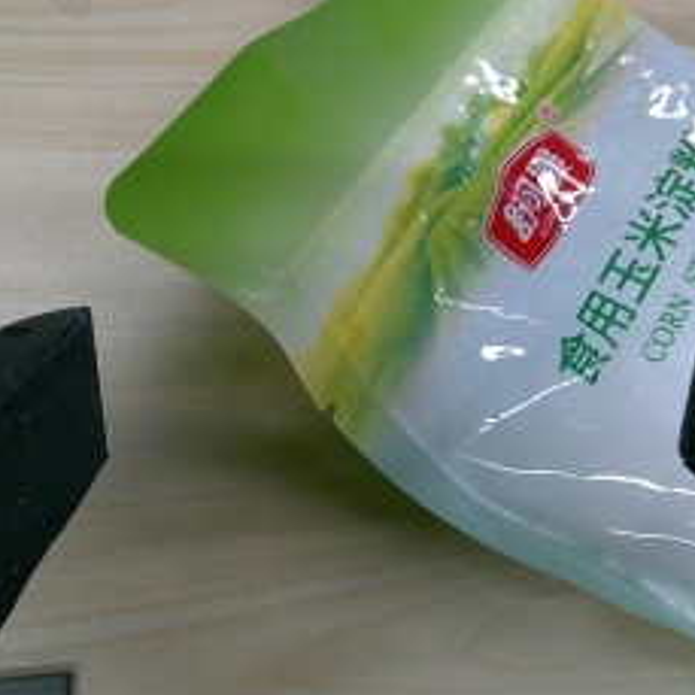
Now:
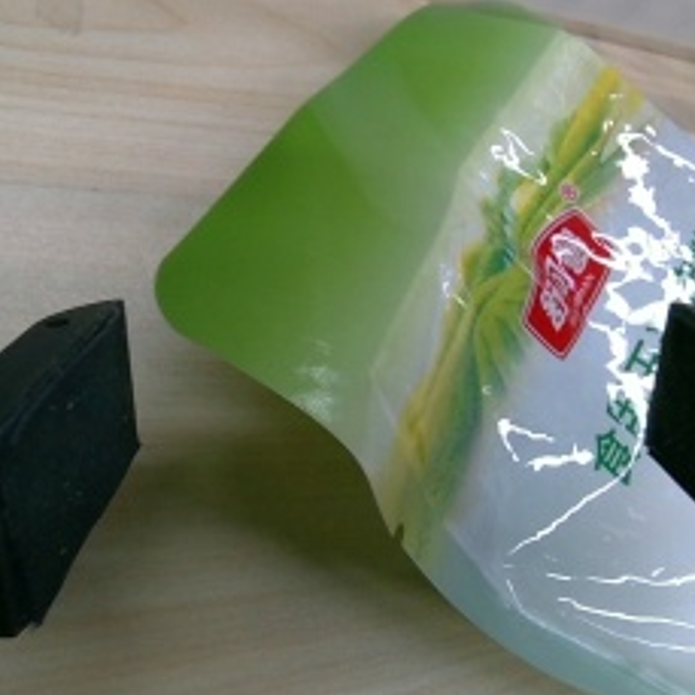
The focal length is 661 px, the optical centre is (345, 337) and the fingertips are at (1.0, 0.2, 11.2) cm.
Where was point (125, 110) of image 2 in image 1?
[129, 78]
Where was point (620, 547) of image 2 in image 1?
[580, 440]
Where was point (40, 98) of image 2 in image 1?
[56, 75]
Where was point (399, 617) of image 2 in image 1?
[381, 515]
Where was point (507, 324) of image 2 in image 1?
[466, 236]
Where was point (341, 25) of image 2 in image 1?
out of view
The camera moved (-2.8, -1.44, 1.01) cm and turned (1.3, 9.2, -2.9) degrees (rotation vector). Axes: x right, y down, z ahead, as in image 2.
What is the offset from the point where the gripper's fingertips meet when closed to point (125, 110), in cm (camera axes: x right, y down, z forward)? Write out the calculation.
Same point in image 1: (129, 78)
Lens distortion: small
With the camera's turn undone = (129, 78) rotated by (-1.3, -9.2, 2.9) degrees = (21, 64)
Disparity in x = 21 - 125 = -104 px
Pixels from centre = 21 - 345 = -324 px
Depth = (focal length * move right - pixels from centre * move ahead) / disparity = (661 * (-2.8) - (-324) * 1.01) / (-104) = (-1850.8 - (-327.24)) / (-104) = -1523.56 / (-104) = 14.6 cm
Right of the camera = (x - centre x) * depth / focal length = (125 - 345) * 14.6 / 661 = -4.9 cm
Down from the camera = (y - centre y) * depth / focal length = (110 - 337) * 14.6 / 661 = -5.0 cm
From the fingertips = (right, down, depth) - fingertips = (-4.9, -5.0, 14.6) - (1.0, 0.2, 11.2) = (-5.9, -5.2, 3.4) cm
Is that point where the fingertips would close? no
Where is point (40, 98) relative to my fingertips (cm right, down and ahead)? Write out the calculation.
Same point in image 1: (56, 75)
Lens distortion: small
With the camera's turn undone = (56, 75) rotated by (-1.3, -9.2, 2.9) degrees = (-63, 52)
Disparity in x = -63 - 40 = -103 px
Pixels from centre = -63 - 345 = -408 px
Depth = (focal length * move right - pixels from centre * move ahead) / disparity = (661 * (-2.8) - (-408) * 1.01) / (-103) = (-1850.8 - (-412.08)) / (-103) = -1438.72 / (-103) = 14.0 cm
Right of the camera = (x - centre x) * depth / focal length = (40 - 345) * 14.0 / 661 = -6.5 cm
Down from the camera = (y - centre y) * depth / focal length = (98 - 337) * 14.0 / 661 = -5.1 cm
From the fingertips = (right, down, depth) - fingertips = (-6.5, -5.1, 14.0) - (1.0, 0.2, 11.2) = (-7.5, -5.3, 2.8) cm
Is that point where the fingertips would close? no
